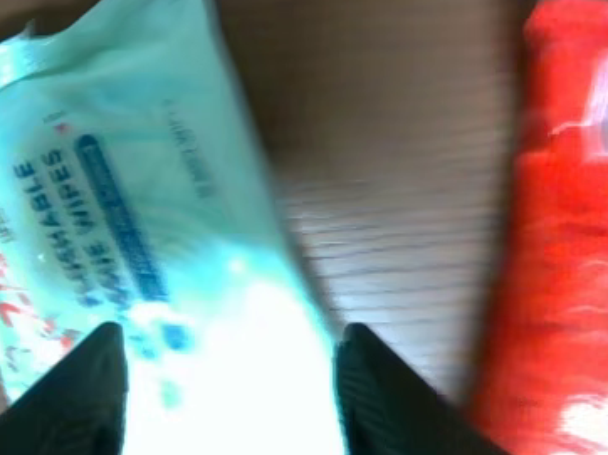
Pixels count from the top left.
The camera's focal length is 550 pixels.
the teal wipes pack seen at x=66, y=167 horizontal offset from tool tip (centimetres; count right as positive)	-3.0
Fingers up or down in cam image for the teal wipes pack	up
